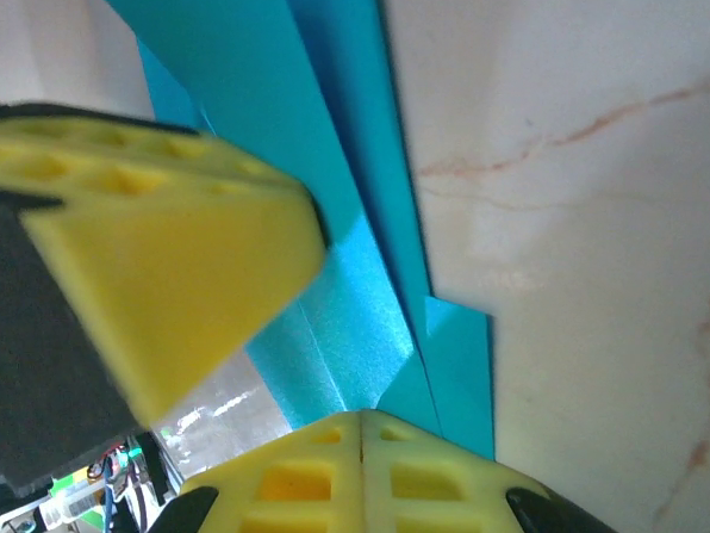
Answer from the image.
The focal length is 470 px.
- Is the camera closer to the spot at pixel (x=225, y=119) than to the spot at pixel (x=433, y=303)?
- no
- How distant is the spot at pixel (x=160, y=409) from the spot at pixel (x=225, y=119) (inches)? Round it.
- It comes to 2 inches.
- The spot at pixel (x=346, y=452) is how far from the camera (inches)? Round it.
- Estimated at 3 inches.
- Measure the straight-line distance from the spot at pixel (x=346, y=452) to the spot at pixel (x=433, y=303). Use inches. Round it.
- It comes to 1 inch.
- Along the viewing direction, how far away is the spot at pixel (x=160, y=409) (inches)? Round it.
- Maybe 3 inches.
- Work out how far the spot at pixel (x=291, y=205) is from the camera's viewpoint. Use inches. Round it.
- I'd estimate 3 inches.
